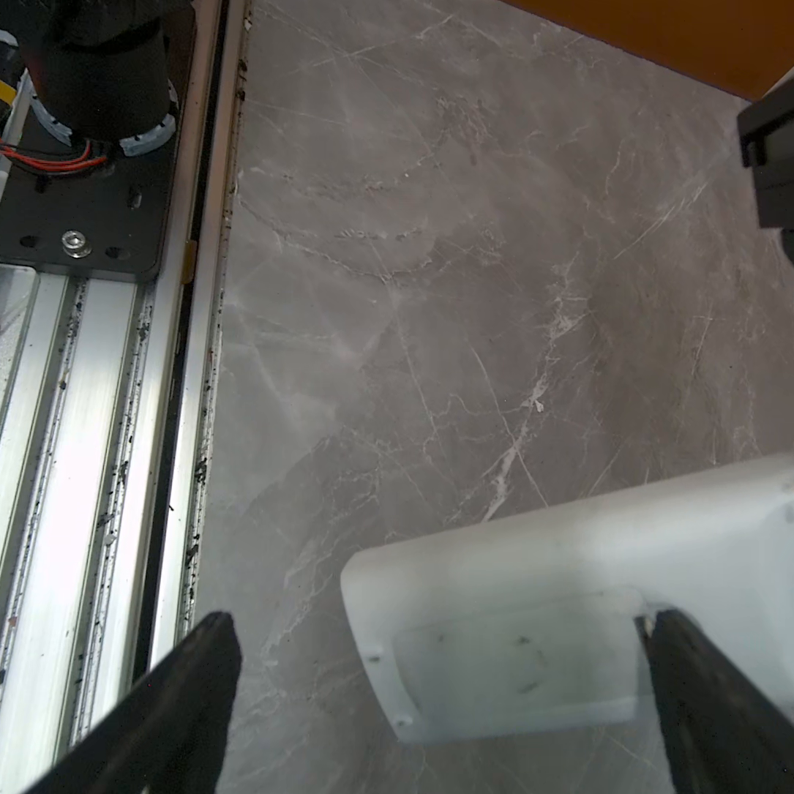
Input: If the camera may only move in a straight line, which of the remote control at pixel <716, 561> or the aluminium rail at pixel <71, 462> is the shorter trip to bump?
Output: The remote control
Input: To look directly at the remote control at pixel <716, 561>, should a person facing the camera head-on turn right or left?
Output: Left
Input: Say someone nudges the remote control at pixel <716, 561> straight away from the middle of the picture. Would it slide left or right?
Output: Right
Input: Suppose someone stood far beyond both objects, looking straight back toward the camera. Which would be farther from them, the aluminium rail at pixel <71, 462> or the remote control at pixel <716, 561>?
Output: The remote control
